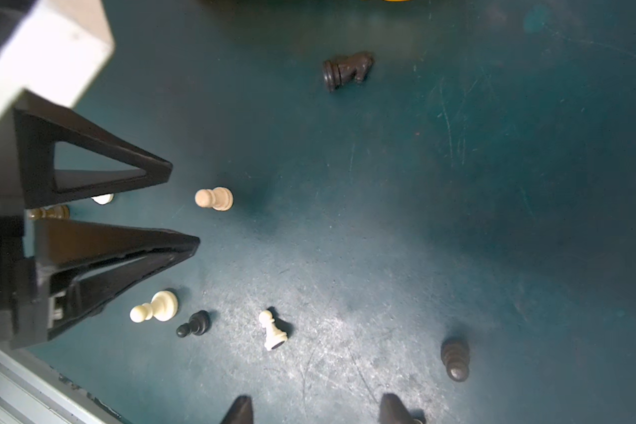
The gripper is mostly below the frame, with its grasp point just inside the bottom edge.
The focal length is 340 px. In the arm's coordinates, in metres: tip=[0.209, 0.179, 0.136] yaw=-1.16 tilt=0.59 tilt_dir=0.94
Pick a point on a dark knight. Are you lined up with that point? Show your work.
Dark knight: pixel (346, 70)
Going straight down, the gripper lands at: (371, 319)
Offset right in the image ≈ -0.014 m
Offset up in the image ≈ 0.149 m
Image right, in the arm's axes = (cos(yaw), sin(yaw)) = (cos(-1.16), sin(-1.16)) = (0.399, -0.917)
Image up, in the arm's axes = (-sin(yaw), cos(yaw)) = (0.917, 0.399)
Move = offset right · image right + offset up · image up = -0.014 · (0.399, -0.917) + 0.149 · (0.917, 0.399) = (0.131, 0.072) m
New position = tip + move = (0.209, 0.179) + (0.131, 0.072) = (0.340, 0.251) m
Distance to move = √(0.131² + 0.072²) = 0.149 m
Lined up (within 0.02 m)? 0.149 ≥ 0.02, so no
